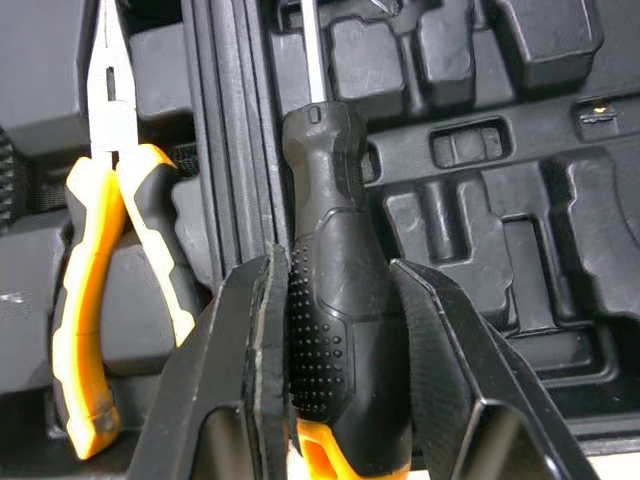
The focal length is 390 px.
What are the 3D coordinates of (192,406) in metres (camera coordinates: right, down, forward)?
(-0.018, 0.023, 0.055)

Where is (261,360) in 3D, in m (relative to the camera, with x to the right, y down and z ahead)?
(-0.009, 0.020, 0.064)

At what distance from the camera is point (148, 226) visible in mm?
124

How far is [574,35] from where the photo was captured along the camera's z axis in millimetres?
110

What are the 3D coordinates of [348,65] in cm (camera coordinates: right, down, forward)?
(0.9, -5.4, 12.1)

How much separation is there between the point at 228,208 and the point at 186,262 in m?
0.02

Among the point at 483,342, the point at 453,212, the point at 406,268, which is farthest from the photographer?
the point at 453,212

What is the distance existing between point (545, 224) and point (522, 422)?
81mm

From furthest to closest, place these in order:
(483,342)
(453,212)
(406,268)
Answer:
(453,212)
(406,268)
(483,342)

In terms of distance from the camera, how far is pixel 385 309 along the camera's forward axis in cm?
8.4

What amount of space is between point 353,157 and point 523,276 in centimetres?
6.5

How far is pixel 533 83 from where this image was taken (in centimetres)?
11.7

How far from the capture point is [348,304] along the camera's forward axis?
3.26 inches

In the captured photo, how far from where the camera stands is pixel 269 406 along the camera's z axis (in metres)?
0.06

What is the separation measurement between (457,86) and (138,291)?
0.12m

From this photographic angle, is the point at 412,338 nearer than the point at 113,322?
Yes

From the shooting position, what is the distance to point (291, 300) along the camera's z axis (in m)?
0.09

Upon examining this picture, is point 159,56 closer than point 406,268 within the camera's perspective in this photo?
No

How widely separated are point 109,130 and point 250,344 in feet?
0.34

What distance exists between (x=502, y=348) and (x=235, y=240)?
0.08 metres

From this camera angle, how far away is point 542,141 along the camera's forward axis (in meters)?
0.12

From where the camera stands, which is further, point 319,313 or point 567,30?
point 567,30

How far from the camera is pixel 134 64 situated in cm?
13.3
